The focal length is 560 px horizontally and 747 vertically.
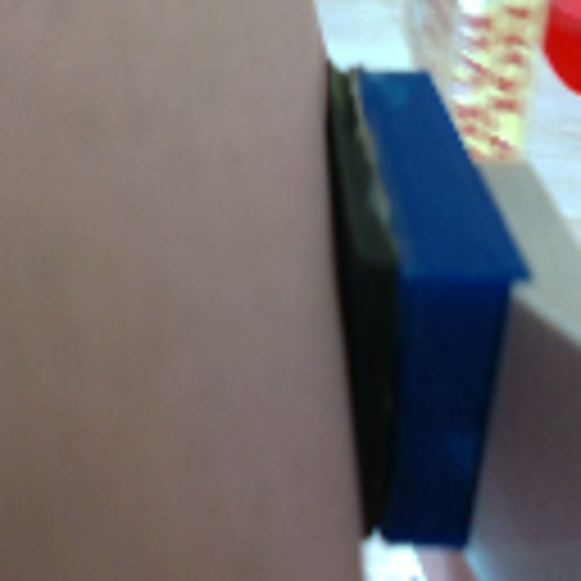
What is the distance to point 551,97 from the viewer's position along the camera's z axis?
37.1 cm

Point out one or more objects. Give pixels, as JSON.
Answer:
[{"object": "pink mug wall", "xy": [161, 297]}]
